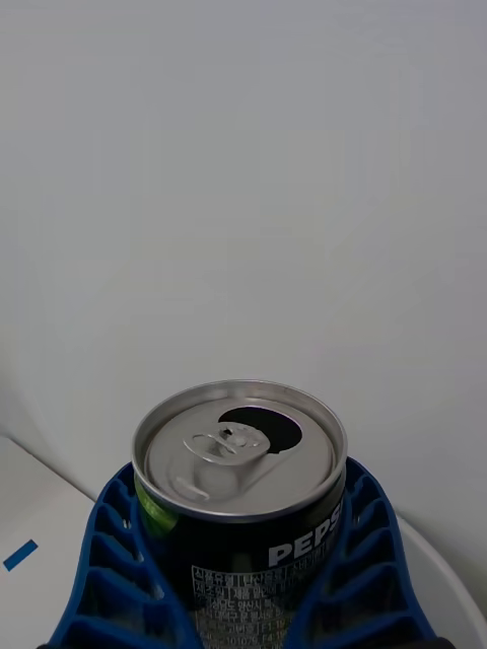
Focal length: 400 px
the spot at x=245, y=196 distance from lens (centimetres) = 21.0
depth at the spot at x=458, y=146 (centimetres) = 14.9
the spot at x=347, y=175 → the spot at x=245, y=196 length (centimetres) = 5.6
